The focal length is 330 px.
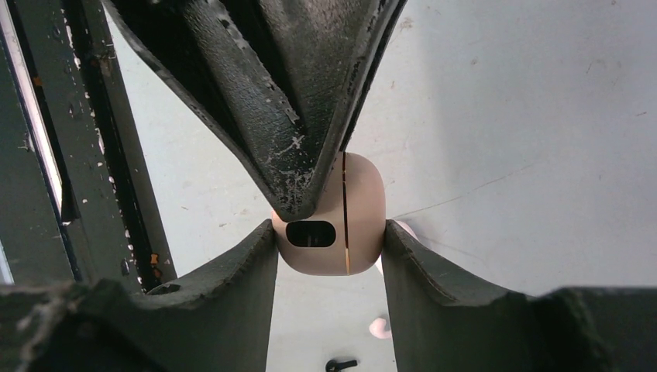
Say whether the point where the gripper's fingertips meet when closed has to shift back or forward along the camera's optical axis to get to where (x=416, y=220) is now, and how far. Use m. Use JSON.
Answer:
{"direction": "forward", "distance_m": 0.169}

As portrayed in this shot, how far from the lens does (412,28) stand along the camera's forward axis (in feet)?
0.99

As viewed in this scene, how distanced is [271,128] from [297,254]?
0.185 feet

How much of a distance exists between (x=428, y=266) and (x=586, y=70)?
32.6cm

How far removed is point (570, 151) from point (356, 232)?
0.29m

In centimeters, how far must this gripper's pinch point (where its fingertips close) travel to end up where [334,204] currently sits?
3.2

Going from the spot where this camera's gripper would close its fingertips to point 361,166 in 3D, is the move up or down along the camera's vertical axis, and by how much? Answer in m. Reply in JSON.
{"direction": "up", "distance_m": 0.025}

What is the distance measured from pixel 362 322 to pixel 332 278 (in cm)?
5.4

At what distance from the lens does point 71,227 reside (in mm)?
316

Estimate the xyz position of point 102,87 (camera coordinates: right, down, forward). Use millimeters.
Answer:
(-215, -92, 310)

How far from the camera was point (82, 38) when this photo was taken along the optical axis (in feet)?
1.00

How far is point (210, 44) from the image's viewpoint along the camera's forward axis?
0.275ft

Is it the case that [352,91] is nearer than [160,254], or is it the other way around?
[352,91]

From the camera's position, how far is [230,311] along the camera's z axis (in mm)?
76

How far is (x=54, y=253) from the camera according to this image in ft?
1.04

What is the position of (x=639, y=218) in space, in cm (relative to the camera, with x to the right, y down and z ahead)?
(29.7, 3.1, 31.8)

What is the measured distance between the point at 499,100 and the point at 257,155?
0.28m

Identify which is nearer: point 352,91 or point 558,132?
point 352,91

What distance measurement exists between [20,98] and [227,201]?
8.29 inches

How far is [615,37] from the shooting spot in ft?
0.99

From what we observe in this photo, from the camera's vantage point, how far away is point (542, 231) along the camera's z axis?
31.9cm

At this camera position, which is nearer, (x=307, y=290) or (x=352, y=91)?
(x=352, y=91)

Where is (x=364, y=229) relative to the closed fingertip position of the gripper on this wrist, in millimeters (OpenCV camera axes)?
(13, -2, -25)

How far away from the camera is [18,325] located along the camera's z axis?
1.26 inches

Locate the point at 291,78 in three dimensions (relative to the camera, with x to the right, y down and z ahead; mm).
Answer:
(-10, -28, 86)
